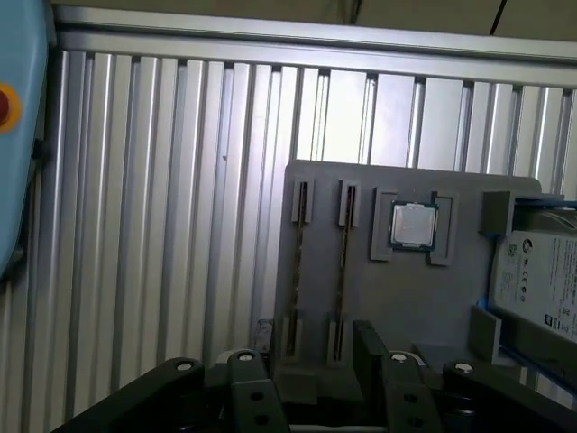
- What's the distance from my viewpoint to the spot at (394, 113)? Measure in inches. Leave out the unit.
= 11.4
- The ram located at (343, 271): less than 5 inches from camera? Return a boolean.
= false
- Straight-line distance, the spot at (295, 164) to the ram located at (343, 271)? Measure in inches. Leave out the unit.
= 3.7
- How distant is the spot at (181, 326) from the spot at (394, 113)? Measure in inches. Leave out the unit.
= 9.9
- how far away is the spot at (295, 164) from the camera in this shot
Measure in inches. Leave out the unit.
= 11.4
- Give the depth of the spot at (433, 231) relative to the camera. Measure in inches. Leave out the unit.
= 10.8
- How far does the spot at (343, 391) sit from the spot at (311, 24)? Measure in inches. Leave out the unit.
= 11.9
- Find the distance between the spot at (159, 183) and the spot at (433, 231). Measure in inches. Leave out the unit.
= 8.9
